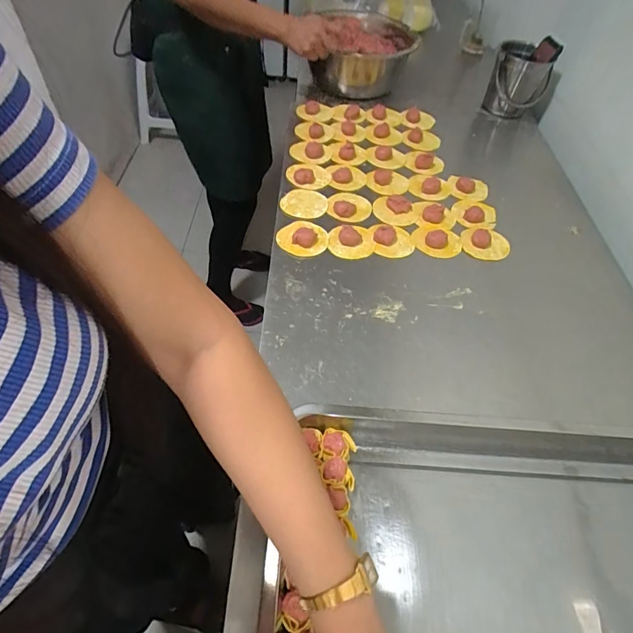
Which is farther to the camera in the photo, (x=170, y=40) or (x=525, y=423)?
(x=170, y=40)

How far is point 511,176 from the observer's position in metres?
0.85

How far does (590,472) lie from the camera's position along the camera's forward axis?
0.49m

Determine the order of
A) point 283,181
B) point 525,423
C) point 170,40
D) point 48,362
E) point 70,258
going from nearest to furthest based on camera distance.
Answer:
1. point 48,362
2. point 70,258
3. point 525,423
4. point 283,181
5. point 170,40

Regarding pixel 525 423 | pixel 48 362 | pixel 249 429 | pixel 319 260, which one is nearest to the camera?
pixel 48 362

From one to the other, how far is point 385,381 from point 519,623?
0.28 meters

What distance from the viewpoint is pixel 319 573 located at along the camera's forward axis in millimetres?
281

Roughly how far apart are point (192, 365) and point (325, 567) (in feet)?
0.53

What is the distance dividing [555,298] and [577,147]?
865 mm

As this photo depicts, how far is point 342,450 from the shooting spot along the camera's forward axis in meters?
0.46

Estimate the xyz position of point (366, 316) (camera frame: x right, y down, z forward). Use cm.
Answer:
(7.3, 0.0, 61.5)

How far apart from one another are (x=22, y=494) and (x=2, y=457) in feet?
0.08

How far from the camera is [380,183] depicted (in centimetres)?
81.7

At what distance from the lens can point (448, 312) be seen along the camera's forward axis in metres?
0.63

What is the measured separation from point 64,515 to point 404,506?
0.34 meters

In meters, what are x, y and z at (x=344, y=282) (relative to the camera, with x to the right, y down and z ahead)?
(0.044, -0.053, 0.651)

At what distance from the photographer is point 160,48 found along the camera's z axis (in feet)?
3.23

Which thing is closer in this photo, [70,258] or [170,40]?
[70,258]

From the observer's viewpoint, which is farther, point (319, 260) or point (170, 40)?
point (170, 40)

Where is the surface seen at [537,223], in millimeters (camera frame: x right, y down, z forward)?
(399, -169, 756)

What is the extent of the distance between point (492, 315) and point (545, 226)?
0.799 ft

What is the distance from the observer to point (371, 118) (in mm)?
920

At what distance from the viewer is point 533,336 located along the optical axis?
24.19 inches
